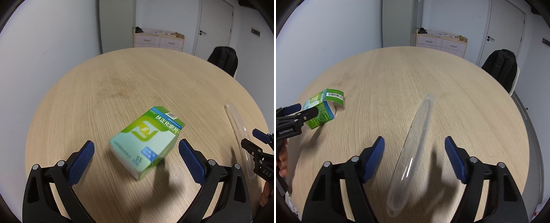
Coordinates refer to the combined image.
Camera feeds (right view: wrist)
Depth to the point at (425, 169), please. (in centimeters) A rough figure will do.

13

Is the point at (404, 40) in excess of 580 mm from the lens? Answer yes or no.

Yes

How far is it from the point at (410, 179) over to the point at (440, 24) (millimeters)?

2200

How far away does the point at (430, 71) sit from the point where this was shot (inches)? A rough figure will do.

12

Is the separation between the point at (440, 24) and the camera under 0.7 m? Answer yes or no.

No

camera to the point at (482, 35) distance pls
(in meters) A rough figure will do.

1.32

